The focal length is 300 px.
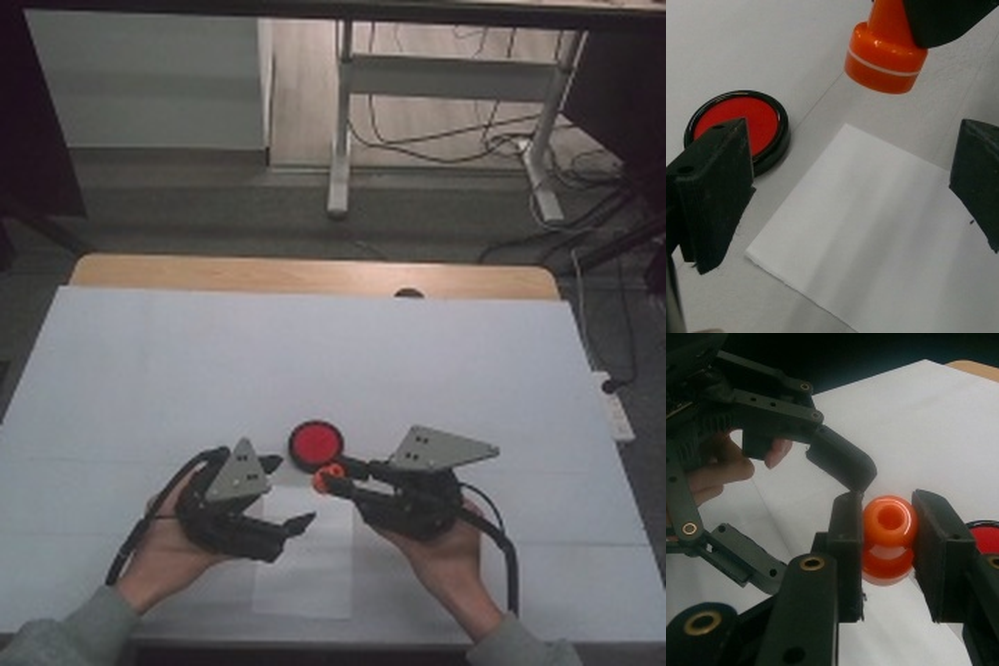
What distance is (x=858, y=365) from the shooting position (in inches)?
26.10

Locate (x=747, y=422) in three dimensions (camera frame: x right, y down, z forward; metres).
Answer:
(-0.043, -0.040, 0.159)

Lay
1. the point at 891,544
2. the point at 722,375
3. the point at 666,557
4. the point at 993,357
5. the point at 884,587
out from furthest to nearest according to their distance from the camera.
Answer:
the point at 993,357 → the point at 666,557 → the point at 884,587 → the point at 722,375 → the point at 891,544

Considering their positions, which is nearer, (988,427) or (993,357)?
(988,427)

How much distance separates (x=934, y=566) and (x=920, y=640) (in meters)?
0.126

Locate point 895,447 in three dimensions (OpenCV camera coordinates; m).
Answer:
(0.074, -0.061, 0.347)

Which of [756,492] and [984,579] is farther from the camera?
[756,492]

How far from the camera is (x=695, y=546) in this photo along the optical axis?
0.125 metres

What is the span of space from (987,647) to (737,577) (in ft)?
0.321

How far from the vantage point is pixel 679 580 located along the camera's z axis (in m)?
0.252

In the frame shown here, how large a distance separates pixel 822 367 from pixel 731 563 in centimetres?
56.8

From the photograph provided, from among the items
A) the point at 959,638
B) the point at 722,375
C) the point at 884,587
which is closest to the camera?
the point at 722,375

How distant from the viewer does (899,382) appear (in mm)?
488

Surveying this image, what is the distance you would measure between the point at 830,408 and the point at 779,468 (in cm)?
15.2

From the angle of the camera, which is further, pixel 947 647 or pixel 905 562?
pixel 947 647

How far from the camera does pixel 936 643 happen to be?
176 millimetres

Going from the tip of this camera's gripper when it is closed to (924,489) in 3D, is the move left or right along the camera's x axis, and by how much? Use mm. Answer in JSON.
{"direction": "right", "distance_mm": 70}

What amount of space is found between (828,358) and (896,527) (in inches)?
23.63

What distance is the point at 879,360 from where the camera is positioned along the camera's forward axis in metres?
0.697

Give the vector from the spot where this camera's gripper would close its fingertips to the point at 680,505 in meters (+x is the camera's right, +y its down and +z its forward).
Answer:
(-0.080, -0.004, 0.015)

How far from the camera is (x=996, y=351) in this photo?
117.2 cm

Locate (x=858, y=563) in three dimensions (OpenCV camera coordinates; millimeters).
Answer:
(7, 16, 75)

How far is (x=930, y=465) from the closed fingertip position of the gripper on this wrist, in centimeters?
22.0

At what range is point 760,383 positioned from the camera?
0.172 m

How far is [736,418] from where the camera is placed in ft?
0.518

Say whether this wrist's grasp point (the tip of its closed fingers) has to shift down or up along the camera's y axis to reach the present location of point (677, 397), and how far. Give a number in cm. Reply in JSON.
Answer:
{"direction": "up", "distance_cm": 5.1}

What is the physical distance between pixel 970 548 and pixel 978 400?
401mm
